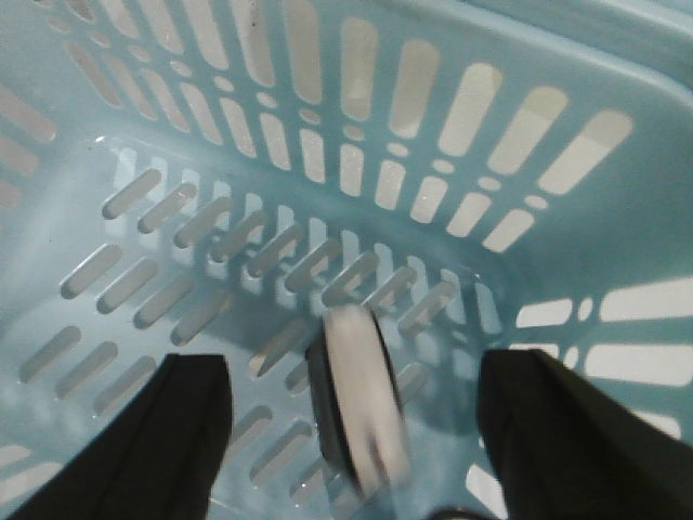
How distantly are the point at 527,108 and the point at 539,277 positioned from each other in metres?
0.103

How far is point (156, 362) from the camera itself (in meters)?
0.280

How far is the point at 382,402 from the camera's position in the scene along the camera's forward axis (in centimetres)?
22.4

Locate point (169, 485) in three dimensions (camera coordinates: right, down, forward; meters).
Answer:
(-0.024, 0.033, 0.076)

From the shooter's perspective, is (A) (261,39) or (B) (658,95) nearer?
(B) (658,95)

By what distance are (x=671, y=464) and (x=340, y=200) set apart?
0.745 ft

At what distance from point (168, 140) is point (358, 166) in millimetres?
121

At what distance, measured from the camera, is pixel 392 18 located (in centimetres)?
14.9

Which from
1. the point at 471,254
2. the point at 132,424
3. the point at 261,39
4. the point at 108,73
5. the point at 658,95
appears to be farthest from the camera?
the point at 471,254

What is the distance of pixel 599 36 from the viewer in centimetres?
13.2

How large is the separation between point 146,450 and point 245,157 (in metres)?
0.220

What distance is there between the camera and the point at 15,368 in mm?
276

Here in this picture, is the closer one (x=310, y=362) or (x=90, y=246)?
(x=310, y=362)

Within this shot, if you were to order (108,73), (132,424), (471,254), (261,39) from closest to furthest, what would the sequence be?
(132,424), (261,39), (108,73), (471,254)

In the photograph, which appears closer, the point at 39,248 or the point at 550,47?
the point at 550,47

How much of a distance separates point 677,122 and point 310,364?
0.188 meters

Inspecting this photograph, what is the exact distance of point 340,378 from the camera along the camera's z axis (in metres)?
0.228

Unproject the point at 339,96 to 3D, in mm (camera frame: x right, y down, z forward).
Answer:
(-1, -55, 196)

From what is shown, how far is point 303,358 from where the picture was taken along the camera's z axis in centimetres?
28.0

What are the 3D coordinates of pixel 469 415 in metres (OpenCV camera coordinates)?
(0.064, 0.086, 0.273)

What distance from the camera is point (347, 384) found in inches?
8.90

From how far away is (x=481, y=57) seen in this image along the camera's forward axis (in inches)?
5.88

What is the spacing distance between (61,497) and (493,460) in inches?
2.92
